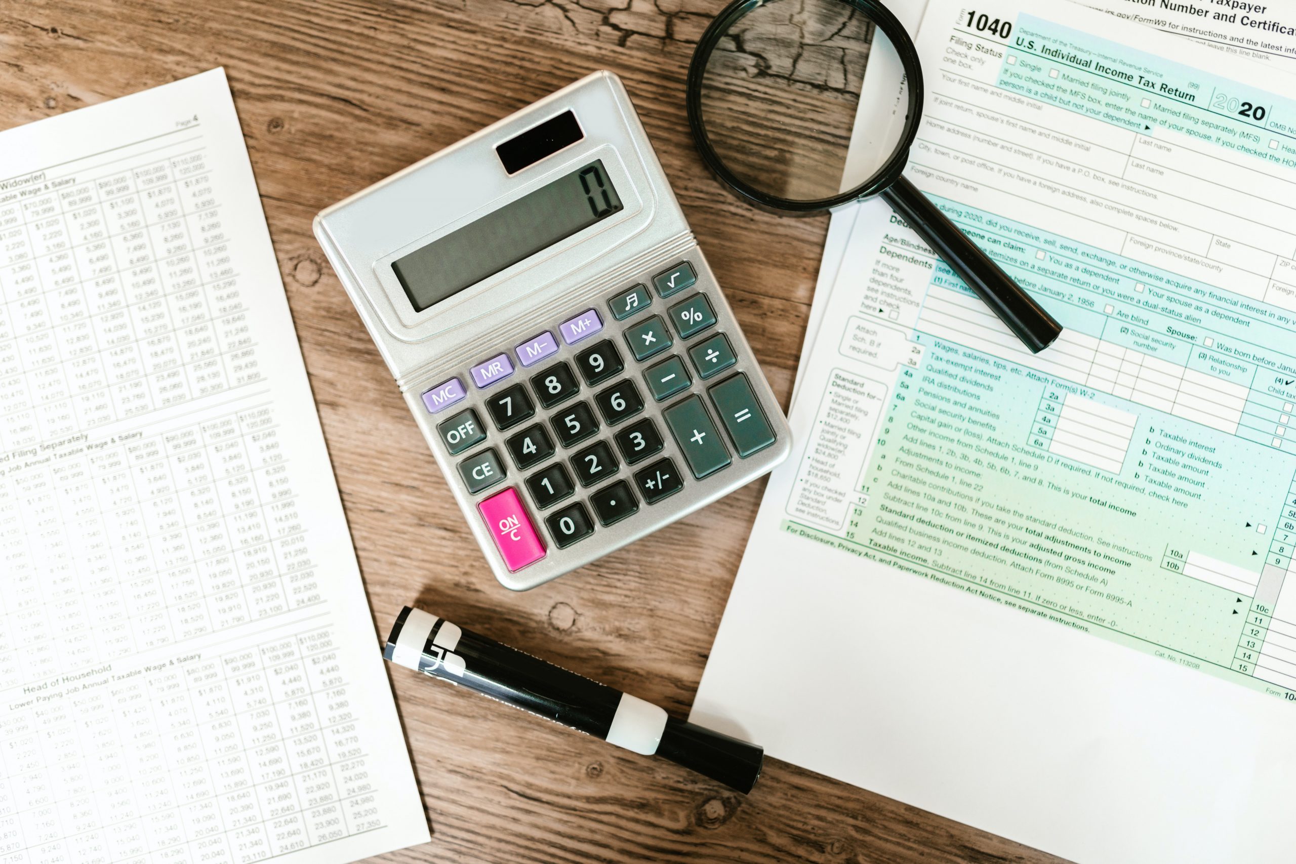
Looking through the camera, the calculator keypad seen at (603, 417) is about 31.2 cm away.
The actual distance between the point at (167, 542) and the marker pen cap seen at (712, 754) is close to 21.5 cm.
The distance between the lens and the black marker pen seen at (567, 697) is 32.4 cm.
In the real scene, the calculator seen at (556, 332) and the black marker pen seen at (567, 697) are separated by 12.9 cm, point to point.
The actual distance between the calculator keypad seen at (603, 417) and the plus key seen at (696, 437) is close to 3.3 cm.
